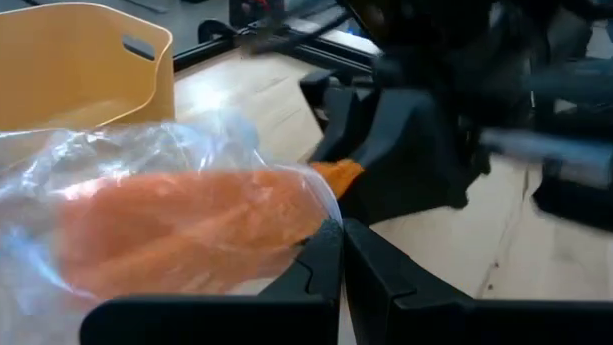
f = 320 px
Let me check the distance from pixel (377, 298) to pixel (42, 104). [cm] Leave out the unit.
46.9

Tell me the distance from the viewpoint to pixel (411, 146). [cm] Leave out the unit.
13.4

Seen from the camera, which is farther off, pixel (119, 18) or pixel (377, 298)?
pixel (119, 18)

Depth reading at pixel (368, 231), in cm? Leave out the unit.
9.2

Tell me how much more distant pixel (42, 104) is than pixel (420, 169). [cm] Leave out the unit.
24.3

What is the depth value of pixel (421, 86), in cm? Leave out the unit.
15.4

